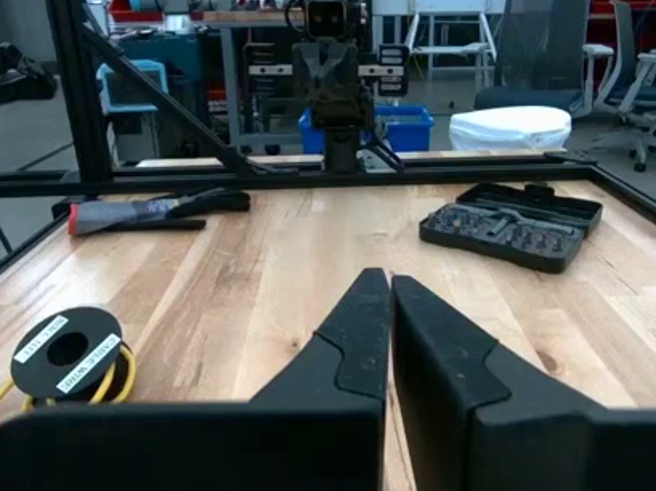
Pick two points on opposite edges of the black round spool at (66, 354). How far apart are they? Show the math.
Actual size ~ 6.7 cm
Edges: (14, 355), (120, 353)
Apparent size = sqrt((120 - 14)**2 + (355 - 353)**2) = 106 px
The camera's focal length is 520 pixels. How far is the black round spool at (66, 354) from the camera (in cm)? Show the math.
Depth = focal length * actual size / apparent size = 520 * 6.7 / 106 = 32.9 cm
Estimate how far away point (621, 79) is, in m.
3.315
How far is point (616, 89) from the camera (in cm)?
335.8
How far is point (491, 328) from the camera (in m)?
0.420
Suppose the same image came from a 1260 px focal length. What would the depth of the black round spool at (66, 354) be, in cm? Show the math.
Depth = focal length * actual size / apparent size = 1260 * 6.7 / 106 = 79.6 cm
